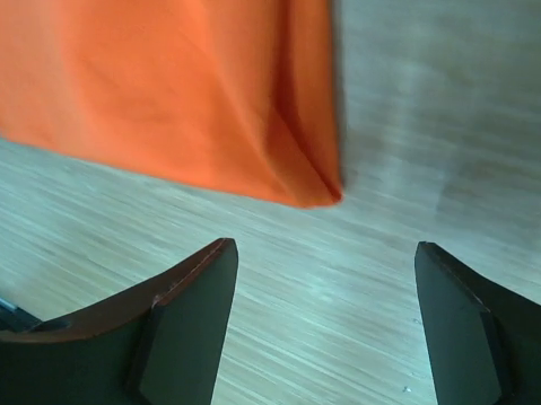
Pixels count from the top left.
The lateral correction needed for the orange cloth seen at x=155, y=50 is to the left.
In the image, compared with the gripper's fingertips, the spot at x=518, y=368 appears lower.
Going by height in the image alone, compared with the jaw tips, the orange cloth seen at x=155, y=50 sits higher.
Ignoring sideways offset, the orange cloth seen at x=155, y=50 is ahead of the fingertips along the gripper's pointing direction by 0.065 metres.
